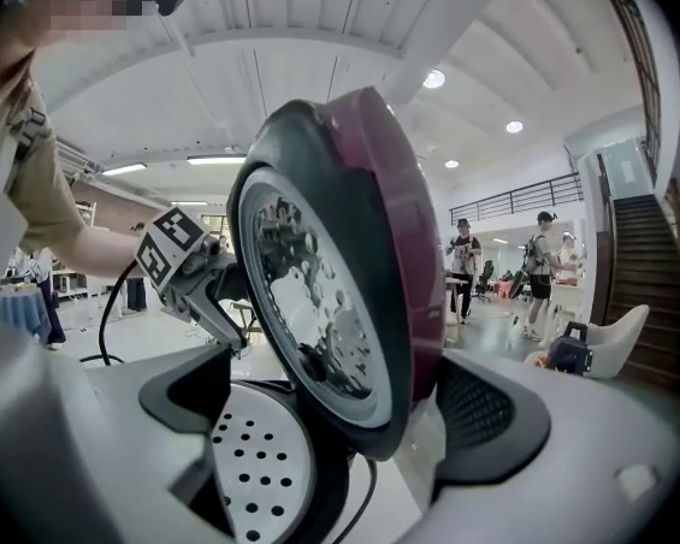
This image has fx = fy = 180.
Where along the depth axis is the point at [241, 110], counting from the camera?
around 4.9 feet
Estimate depth: the point at [185, 171].
around 9.0 feet
Which is farther out, the point at [176, 296] or the point at [205, 170]?
the point at [205, 170]
